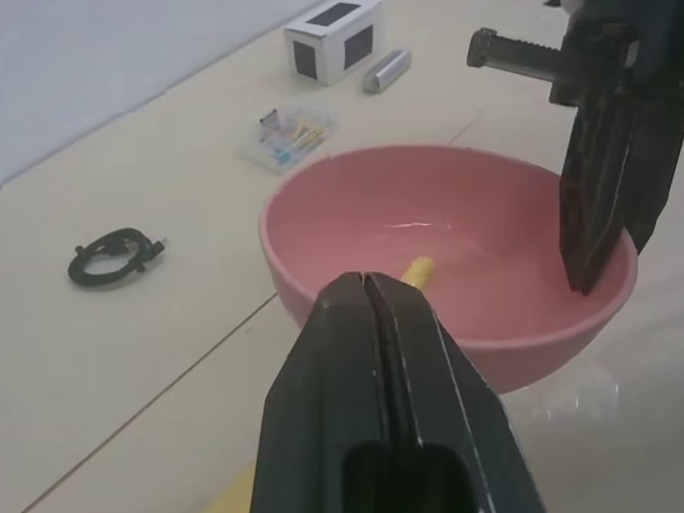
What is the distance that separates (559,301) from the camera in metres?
0.191

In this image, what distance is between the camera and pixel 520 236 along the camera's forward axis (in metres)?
0.225

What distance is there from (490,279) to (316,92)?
45.6 cm

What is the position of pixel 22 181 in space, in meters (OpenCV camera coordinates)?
(-0.361, -0.085, 0.555)

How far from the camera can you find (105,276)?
396 mm

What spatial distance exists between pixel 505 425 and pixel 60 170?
2.024ft

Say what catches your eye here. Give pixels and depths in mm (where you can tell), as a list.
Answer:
- yellow spout [417, 270]: 215 mm
- bowl [458, 257]: 232 mm
- small clear case [294, 137]
- black cable coil [114, 257]

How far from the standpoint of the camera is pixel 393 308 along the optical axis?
0.240 feet

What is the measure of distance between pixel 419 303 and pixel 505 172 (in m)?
0.178

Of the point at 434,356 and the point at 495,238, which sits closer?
the point at 434,356

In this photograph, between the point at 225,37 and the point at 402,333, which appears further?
the point at 225,37

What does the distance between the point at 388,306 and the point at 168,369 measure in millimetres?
313

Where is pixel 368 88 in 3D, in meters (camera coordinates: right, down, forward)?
(0.031, -0.197, 0.594)

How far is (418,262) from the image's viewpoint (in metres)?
0.222

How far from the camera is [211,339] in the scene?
36.5 cm

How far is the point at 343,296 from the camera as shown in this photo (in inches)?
3.15

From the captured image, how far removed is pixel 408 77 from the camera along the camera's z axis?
2.025ft

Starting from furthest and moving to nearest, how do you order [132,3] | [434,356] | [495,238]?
1. [132,3]
2. [495,238]
3. [434,356]
